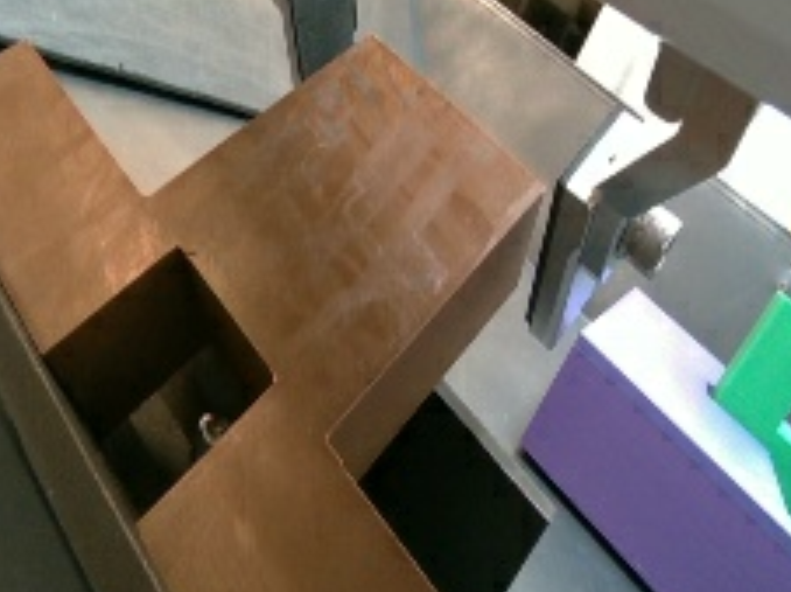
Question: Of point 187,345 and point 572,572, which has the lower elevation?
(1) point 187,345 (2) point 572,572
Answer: 2

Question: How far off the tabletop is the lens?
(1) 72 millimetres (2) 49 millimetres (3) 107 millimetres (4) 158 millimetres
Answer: 3

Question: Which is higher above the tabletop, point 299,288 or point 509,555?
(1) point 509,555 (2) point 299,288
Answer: 2

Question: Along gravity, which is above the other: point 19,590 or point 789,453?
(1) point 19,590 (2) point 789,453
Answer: 2

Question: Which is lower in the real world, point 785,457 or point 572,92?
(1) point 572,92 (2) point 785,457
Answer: 2

